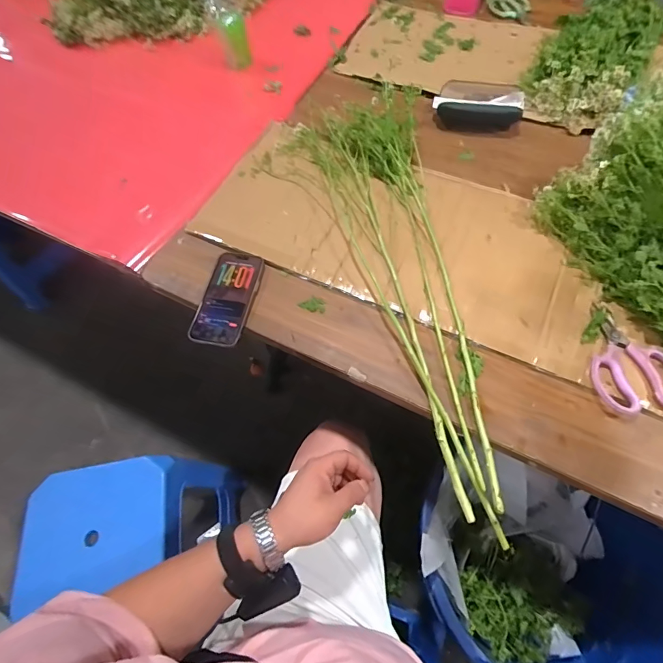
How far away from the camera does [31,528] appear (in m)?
0.78

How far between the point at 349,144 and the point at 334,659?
0.74m

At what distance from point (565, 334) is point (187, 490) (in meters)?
1.13

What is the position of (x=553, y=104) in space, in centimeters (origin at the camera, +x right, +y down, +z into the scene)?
(43.3, -44.2, 79.8)

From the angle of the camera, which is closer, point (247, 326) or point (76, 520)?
point (247, 326)

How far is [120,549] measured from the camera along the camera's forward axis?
0.78 metres

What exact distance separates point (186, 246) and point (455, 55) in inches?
29.62

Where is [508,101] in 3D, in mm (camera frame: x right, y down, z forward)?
(343, -446, 792)

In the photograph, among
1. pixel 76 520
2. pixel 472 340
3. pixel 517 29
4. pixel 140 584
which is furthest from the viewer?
pixel 517 29

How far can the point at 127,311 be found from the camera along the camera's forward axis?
113.8 cm

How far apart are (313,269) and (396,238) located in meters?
0.15

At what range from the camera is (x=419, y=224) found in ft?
2.24

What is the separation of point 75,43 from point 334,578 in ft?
4.68

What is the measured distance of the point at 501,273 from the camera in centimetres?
62.4

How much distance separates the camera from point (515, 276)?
622 millimetres

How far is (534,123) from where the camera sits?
82.3cm

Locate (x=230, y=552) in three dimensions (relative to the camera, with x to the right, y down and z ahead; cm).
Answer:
(-10.8, 23.6, 43.8)

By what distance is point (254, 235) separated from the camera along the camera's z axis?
2.235ft

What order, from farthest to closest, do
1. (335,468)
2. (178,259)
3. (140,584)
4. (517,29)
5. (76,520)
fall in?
(517,29)
(76,520)
(178,259)
(335,468)
(140,584)

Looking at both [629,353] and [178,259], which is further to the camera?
[178,259]

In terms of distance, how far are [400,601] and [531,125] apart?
3.894 feet

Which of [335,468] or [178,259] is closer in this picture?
[335,468]

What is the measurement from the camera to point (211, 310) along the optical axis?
63.4 centimetres
